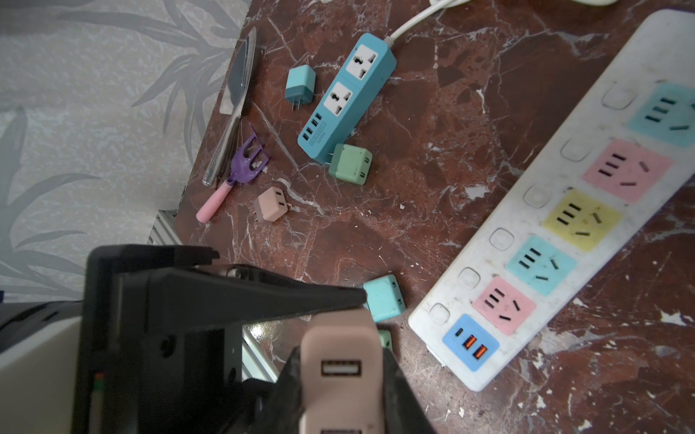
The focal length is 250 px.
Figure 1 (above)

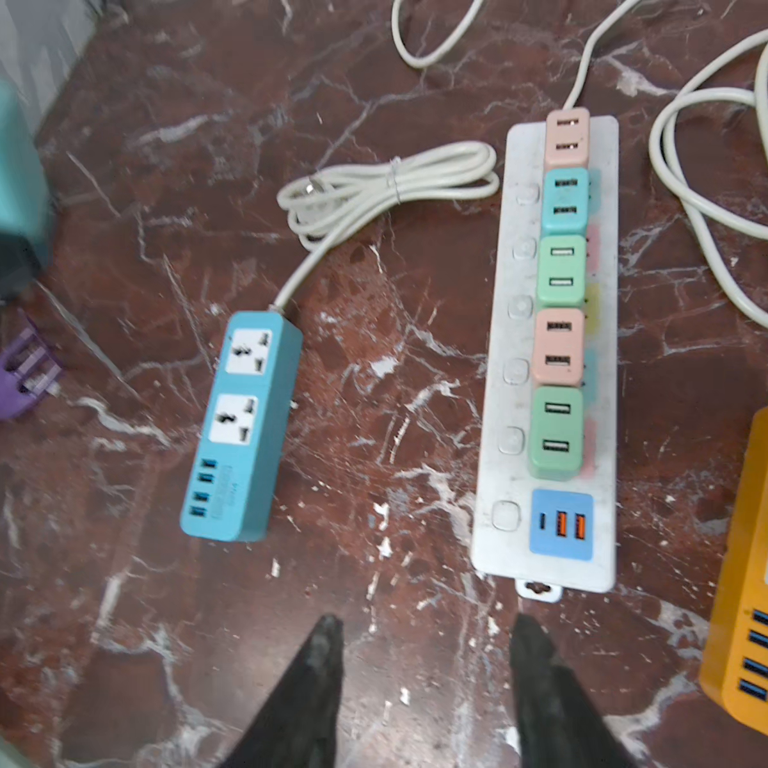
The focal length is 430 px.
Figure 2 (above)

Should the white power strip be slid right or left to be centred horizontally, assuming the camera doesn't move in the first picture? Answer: left
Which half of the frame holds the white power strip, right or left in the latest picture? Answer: right
